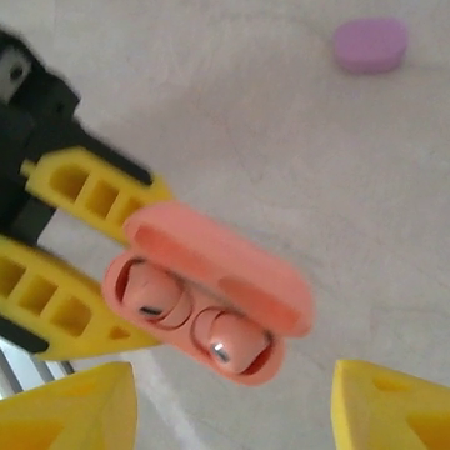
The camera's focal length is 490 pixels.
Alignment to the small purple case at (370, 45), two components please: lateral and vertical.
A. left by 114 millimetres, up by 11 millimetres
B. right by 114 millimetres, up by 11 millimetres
B. right by 114 millimetres, up by 11 millimetres
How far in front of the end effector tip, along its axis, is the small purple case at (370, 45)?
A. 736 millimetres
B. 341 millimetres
B. 341 millimetres
